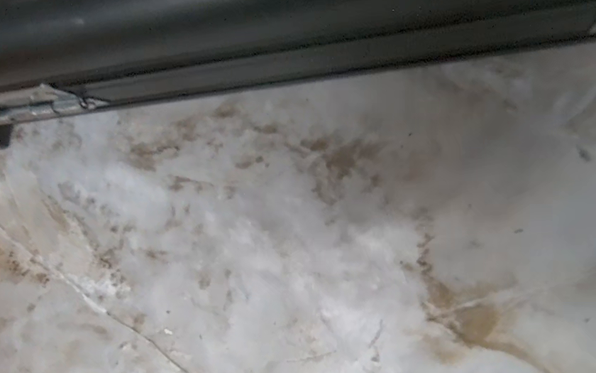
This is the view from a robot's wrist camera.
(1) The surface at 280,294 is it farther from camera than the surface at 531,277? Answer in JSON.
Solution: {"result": true}
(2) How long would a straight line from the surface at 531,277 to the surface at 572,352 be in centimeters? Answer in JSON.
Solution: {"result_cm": 2.3}
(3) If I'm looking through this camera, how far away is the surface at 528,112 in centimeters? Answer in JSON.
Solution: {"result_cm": 13.1}
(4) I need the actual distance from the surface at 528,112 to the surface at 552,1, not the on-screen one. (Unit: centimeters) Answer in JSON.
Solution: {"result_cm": 4.3}
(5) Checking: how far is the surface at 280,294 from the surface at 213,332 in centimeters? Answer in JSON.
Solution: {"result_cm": 2.8}
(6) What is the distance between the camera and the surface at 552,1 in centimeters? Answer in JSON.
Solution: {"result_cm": 9.3}
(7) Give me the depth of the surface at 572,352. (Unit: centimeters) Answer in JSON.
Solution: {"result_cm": 12.5}
